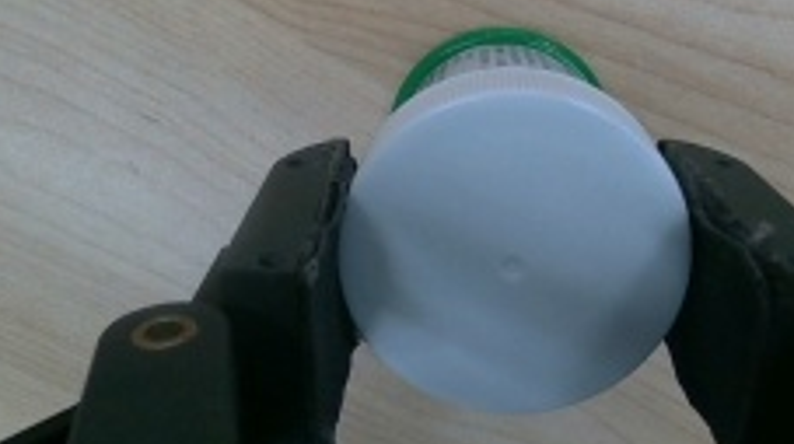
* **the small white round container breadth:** 36 mm
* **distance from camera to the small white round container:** 74 mm
